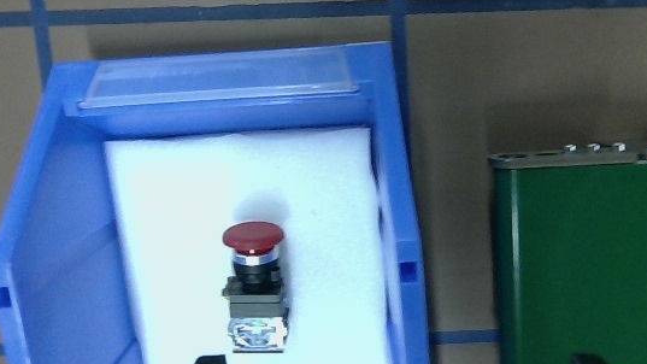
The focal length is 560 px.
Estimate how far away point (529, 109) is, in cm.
38.7
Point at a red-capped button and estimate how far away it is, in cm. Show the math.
Location: (253, 238)
Edges: (223, 238), (282, 238)
Size in the image = 282 - 223 = 59 px
Actual size ≈ 3.6 cm
Distance from the camera = focal length × actual size / size in the image = 560 × 3.6 / 59 = 34.2 cm
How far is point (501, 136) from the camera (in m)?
0.389
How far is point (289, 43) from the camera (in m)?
0.378
